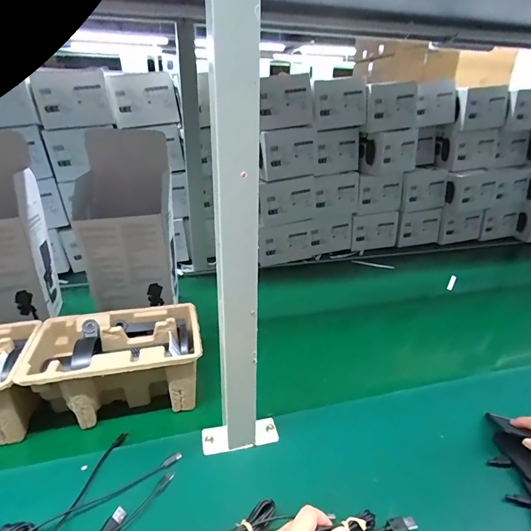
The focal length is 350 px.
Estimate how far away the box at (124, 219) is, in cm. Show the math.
Edges: (115, 129), (127, 309)
True size ≈ 35.6 cm
Apparent size = √((127 - 115)² + (309 - 129)²) = 180 px
Depth = focal length · true size / apparent size = 350 · 35.6 / 180 = 69.2 cm
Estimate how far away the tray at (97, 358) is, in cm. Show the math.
Edges: (13, 378), (200, 358)
True size ≈ 28.6 cm
Apparent size = √((200 - 13)² + (378 - 358)²) = 188 px
Depth = focal length · true size / apparent size = 350 · 28.6 / 188 = 53.2 cm
